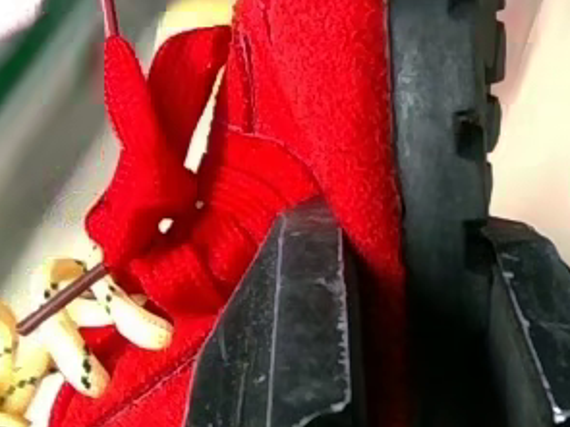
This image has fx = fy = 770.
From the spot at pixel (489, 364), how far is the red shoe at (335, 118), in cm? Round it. 3 cm.
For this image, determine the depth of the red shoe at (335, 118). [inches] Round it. 4 in.
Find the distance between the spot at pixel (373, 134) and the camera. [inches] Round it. 3 in.
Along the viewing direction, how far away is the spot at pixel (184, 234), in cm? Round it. 13 cm.
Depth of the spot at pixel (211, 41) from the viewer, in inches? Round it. 5 in.
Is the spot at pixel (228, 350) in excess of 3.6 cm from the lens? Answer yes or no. Yes.
